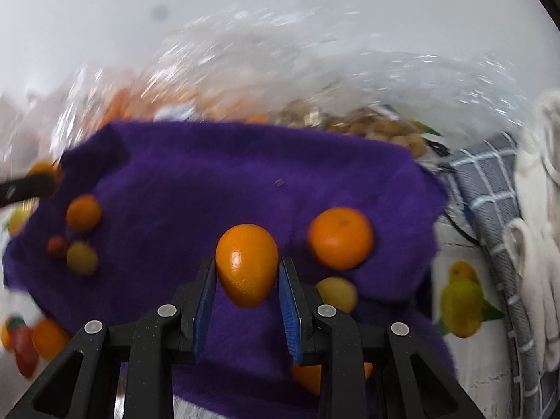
Operator: With a horizontal ruler's zero at the left edge of the photo, which has the smaller reading, the yellowish fruit near (x=336, y=291) or the orange near (x=247, y=258)?
[A] the orange
[B] the yellowish fruit
Robot: A
Operator: Would cropping away the left half of the photo leave the part of the purple cloth near (x=169, y=187) in it?
[A] yes
[B] no
Robot: B
Operator: If the photo were cut vertically halfway between the yellowish fruit near (x=336, y=291) and the orange near (x=247, y=258), would the orange near (x=247, y=258) be on the right or left piece?
[A] left
[B] right
Robot: A
